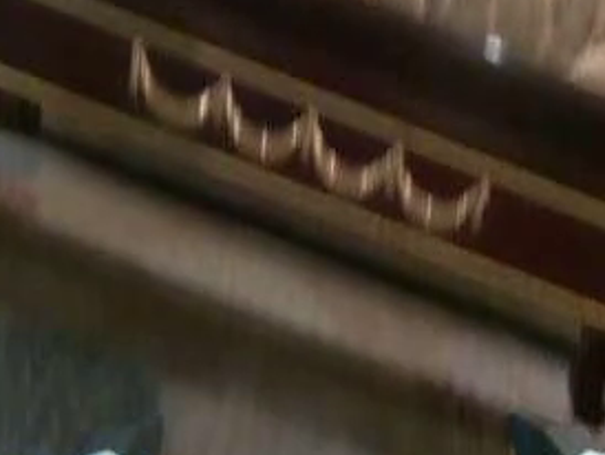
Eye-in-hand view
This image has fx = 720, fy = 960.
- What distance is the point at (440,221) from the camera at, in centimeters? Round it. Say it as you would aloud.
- eighty-eight centimetres
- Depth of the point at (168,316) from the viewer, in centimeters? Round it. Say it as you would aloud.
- one hundred thirty-four centimetres
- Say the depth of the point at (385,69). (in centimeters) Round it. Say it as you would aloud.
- eighty-five centimetres
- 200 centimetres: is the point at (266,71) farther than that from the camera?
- no
